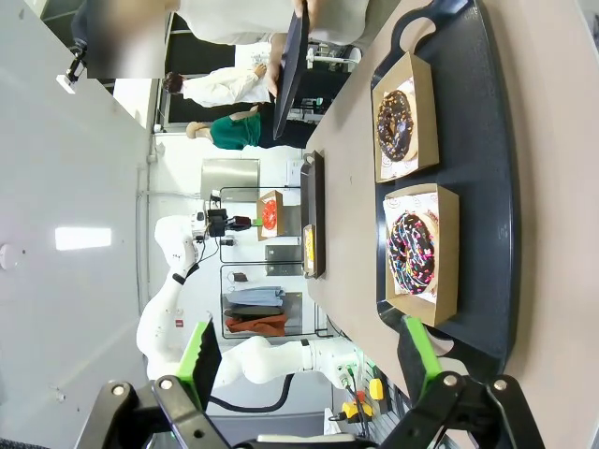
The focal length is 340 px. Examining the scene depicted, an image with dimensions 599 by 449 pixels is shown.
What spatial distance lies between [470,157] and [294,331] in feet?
13.968

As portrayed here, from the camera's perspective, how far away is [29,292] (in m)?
1.663

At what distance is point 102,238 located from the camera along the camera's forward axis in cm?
282.0

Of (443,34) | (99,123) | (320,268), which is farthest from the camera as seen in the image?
(99,123)

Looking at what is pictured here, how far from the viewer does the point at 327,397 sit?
440.6cm

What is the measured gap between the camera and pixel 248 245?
4.262 m

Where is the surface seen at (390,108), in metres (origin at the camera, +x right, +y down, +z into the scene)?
(0.112, -0.160, 0.409)

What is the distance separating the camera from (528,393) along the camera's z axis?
21.5 centimetres

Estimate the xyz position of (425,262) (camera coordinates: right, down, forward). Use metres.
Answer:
(0.125, 0.031, 0.335)

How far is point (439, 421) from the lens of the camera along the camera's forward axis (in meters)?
0.074

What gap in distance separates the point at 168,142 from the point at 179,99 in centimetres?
63.3

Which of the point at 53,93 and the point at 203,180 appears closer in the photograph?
the point at 53,93

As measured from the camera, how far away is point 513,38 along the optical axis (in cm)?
21.9

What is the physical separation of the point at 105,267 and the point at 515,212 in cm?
334.9

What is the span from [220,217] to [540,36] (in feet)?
3.241

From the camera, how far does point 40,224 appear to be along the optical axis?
1.838m

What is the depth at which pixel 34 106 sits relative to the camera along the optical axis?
5.366 feet

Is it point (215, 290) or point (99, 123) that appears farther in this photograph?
point (215, 290)

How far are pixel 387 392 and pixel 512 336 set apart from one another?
0.706 m

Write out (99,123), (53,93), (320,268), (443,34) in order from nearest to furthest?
(443,34), (320,268), (53,93), (99,123)

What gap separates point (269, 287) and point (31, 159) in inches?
123.40

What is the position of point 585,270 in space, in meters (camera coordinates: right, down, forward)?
(0.191, 0.026, 0.173)

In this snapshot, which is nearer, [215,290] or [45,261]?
[45,261]
